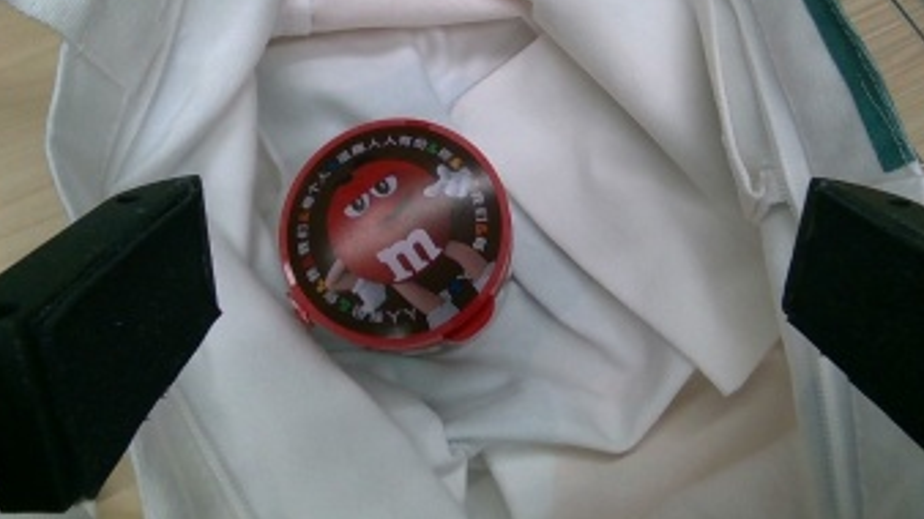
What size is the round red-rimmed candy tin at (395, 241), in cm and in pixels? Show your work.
Actual size: about 6.3 cm
Edge pixels: (395, 121), (395, 348)
Size in pixels = 348 - 121 = 227 px
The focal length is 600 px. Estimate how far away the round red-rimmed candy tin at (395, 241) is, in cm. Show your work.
Distance from the camera = focal length * actual size / size in pixels = 600 * 6.3 / 227 = 16.7 cm
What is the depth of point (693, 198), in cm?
23.6
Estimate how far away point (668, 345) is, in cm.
20.5
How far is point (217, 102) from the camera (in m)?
0.19
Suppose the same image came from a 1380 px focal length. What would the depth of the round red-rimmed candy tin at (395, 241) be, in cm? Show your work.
Distance from the camera = focal length * actual size / size in pixels = 1380 * 6.3 / 227 = 38.3 cm
